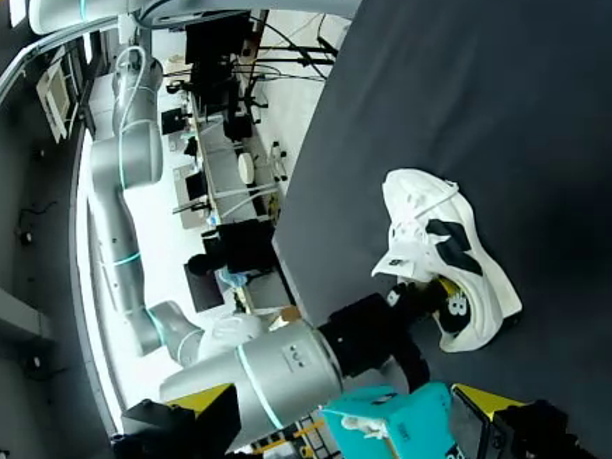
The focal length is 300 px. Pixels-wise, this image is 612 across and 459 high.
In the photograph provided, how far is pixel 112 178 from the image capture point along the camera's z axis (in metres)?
0.513

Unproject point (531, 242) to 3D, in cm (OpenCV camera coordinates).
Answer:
(27.2, 0.4, 28.6)

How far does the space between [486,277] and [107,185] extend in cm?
69.0

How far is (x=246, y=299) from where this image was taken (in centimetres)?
280.9

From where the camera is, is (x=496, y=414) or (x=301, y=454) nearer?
(x=496, y=414)

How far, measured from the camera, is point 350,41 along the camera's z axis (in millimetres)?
518

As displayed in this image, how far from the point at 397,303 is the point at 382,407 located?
0.336 m

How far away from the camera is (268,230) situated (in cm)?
276.1

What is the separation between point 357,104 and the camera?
1.817 ft

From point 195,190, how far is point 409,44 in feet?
11.686

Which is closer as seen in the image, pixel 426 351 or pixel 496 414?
pixel 496 414

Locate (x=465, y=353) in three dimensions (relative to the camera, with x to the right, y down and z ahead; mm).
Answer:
(265, 201, 412)

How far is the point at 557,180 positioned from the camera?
0.787 ft

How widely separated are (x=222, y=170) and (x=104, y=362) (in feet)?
9.834

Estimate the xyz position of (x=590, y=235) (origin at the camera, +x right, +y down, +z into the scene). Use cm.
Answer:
(30.1, -1.1, 21.0)

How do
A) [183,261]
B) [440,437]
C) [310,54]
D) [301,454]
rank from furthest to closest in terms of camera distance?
[183,261], [301,454], [310,54], [440,437]

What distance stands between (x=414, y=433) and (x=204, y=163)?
140.52 inches

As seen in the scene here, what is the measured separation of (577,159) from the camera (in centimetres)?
21.1

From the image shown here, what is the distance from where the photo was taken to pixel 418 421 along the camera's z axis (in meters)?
0.420

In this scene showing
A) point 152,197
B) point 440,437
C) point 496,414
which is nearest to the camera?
point 496,414

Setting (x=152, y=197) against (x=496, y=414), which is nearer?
(x=496, y=414)

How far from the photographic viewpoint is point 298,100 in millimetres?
2500

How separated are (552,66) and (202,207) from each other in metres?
3.685
